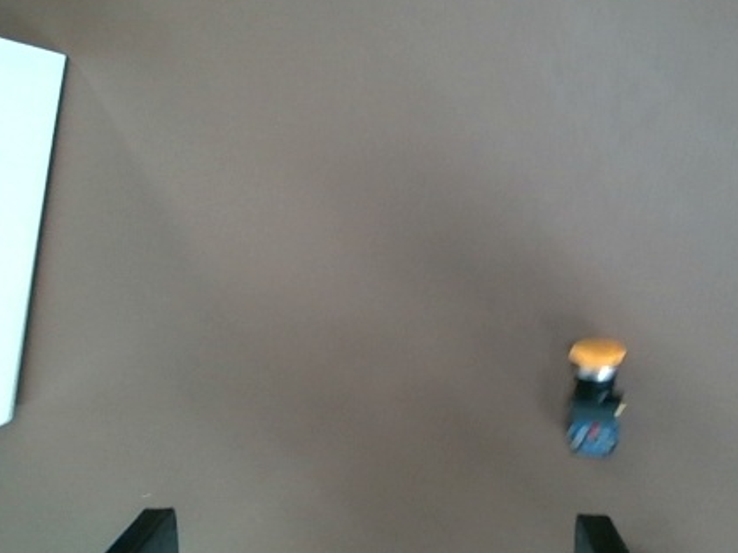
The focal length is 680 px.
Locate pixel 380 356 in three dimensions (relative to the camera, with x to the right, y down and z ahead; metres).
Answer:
(0.010, 0.065, 0.558)

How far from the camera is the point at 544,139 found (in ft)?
1.61

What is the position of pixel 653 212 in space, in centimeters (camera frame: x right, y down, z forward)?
(20.6, -4.6, 47.5)

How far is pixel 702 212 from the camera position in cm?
46.4

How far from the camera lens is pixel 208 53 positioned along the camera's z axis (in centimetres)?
56.8

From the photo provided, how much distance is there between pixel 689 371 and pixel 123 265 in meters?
0.48

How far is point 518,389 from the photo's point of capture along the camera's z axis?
525mm

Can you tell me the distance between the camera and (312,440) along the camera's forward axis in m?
0.59

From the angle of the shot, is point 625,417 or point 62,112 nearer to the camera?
point 625,417

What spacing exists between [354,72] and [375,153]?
6.4 centimetres

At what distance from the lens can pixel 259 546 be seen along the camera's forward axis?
620mm

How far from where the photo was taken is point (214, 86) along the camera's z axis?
0.57 metres

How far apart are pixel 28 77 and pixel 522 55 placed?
0.40m

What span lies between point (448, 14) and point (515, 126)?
0.318 ft

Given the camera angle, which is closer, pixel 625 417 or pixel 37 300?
pixel 625 417

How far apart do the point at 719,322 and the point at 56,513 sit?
0.64 meters

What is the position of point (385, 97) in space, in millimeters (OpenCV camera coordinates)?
(14, -139, 526)

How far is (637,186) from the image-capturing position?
47.6 cm

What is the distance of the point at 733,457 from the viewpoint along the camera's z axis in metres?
0.48

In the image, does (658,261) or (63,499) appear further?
(63,499)

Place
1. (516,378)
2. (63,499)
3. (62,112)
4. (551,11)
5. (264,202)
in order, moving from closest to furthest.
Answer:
(551,11), (516,378), (264,202), (62,112), (63,499)

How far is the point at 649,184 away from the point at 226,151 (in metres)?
0.34

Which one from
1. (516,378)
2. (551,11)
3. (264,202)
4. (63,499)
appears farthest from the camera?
(63,499)
